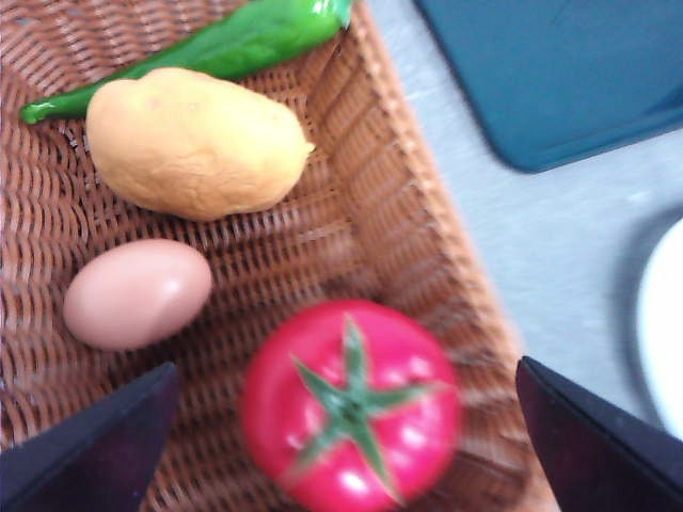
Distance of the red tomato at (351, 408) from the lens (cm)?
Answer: 16.4 cm.
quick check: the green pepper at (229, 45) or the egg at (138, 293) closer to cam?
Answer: The egg.
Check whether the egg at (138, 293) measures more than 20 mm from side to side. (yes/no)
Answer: Yes.
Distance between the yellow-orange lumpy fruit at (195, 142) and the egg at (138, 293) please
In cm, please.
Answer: 6.7 cm.
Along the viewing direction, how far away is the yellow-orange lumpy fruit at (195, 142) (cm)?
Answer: 20.1 cm.
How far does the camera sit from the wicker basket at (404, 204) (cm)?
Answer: 22.2 cm.
